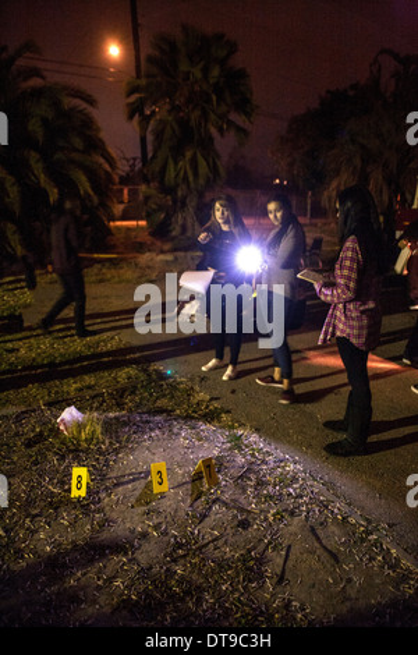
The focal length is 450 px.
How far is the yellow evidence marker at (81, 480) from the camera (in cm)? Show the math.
Edges: (80, 466), (79, 498)
True size across the view: about 22.5 cm
Apparent size = sqrt((80 - 79)^2 + (498 - 466)^2) = 32 px
Depth = focal length * true size / apparent size = 450 * 22.5 / 32 = 316.4 cm
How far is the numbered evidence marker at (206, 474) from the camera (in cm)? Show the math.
Edges: (208, 457), (208, 488)
True size across the view: about 21.9 cm
Apparent size = 488 - 457 = 31 px
Depth = focal length * true size / apparent size = 450 * 21.9 / 31 = 317.9 cm
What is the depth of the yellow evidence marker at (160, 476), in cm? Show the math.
Edges: (157, 462), (161, 493)
True size across the view: about 21.9 cm
Apparent size = sqrt((161 - 157)^2 + (493 - 462)^2) = 31 px
Depth = focal length * true size / apparent size = 450 * 21.9 / 31 = 317.9 cm
